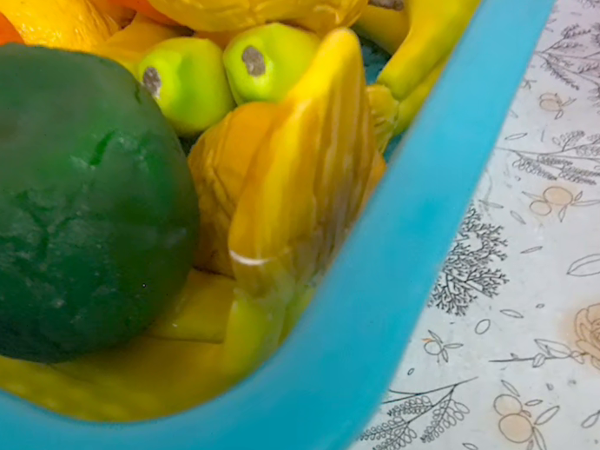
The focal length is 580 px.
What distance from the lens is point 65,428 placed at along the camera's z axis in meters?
0.06

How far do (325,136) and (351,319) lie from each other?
1.34 inches

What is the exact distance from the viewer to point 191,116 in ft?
0.60

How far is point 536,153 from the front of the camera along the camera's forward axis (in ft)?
0.86

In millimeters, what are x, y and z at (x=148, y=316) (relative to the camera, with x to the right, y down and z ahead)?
(-35, 21, 137)

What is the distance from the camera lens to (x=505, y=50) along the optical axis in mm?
112

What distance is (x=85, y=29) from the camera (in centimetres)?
24.8

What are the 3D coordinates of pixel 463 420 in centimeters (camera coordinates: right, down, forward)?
(5.2, 5.8, 17.3)

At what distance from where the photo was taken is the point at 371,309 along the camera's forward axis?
71 millimetres

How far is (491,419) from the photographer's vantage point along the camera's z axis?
173 millimetres

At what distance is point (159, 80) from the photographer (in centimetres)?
17.8

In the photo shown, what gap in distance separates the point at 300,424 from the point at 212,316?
9.7cm

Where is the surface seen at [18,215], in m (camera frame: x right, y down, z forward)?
(-0.052, 0.000, 0.113)

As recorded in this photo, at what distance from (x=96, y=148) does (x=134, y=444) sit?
0.07 metres

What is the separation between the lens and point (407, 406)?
178 millimetres

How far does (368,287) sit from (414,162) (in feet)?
0.08
